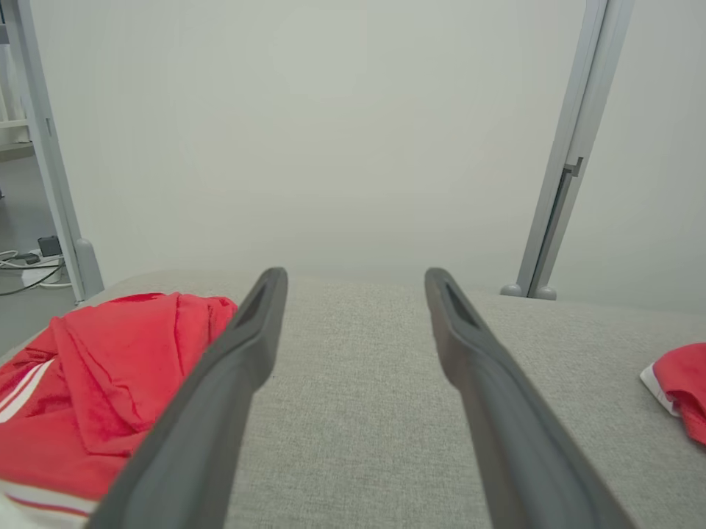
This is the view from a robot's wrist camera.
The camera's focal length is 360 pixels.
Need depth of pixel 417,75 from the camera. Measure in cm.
59.2 centimeters
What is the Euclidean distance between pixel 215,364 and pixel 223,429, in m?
0.013 meters
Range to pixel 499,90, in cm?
58.2 centimeters
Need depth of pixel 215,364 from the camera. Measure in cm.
7.3 centimeters
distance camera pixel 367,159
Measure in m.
0.664 meters
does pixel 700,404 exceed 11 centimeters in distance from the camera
Yes
